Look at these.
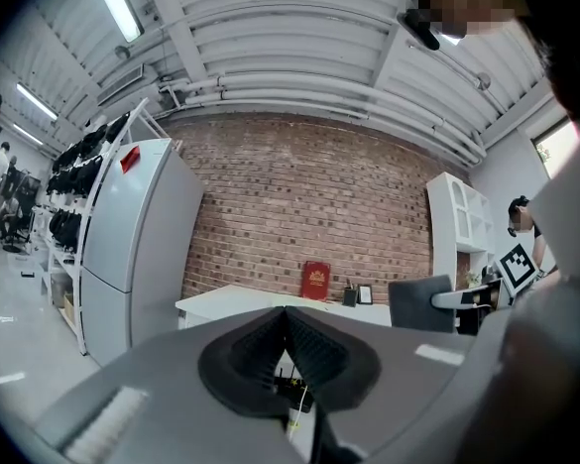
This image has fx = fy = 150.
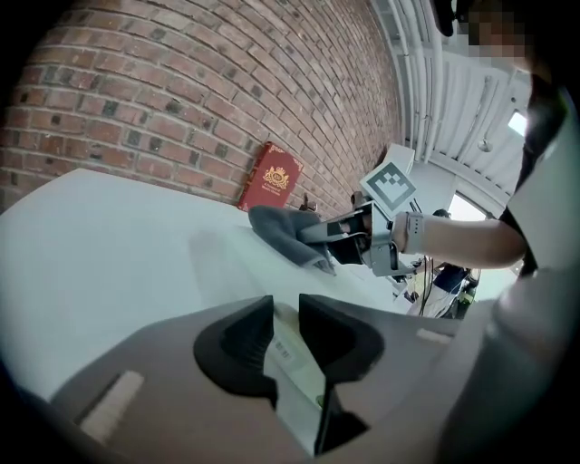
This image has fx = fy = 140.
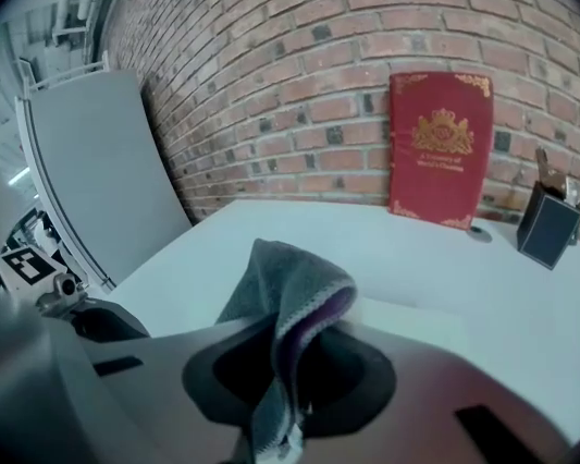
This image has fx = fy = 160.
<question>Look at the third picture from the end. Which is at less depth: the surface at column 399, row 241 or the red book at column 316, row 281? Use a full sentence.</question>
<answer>Weighing the surface at column 399, row 241 against the red book at column 316, row 281 for camera distance, the nearer is the red book at column 316, row 281.</answer>
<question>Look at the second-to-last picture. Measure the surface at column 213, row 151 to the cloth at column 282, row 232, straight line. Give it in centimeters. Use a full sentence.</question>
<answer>In the real scene, the surface at column 213, row 151 and the cloth at column 282, row 232 are separated by 36.9 centimeters, point to point.</answer>
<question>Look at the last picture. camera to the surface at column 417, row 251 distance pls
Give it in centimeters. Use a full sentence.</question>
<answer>The distance between the lens and the surface at column 417, row 251 is 22.8 centimeters.</answer>
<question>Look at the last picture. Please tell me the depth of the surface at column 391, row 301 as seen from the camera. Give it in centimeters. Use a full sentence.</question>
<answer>The distance between the camera and the surface at column 391, row 301 comes out to 18.0 centimeters.</answer>
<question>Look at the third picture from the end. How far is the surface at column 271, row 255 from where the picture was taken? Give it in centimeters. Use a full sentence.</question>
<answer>The surface at column 271, row 255 sits 111.6 centimeters from the camera.</answer>
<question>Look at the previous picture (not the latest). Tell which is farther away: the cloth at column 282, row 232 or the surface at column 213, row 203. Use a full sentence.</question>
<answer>Between the cloth at column 282, row 232 and the surface at column 213, row 203, the more distant from the lens is the surface at column 213, row 203.</answer>
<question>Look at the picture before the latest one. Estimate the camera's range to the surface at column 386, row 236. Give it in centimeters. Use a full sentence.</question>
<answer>Relative to the camera, the surface at column 386, row 236 sits at a depth of 15.1 centimeters.</answer>
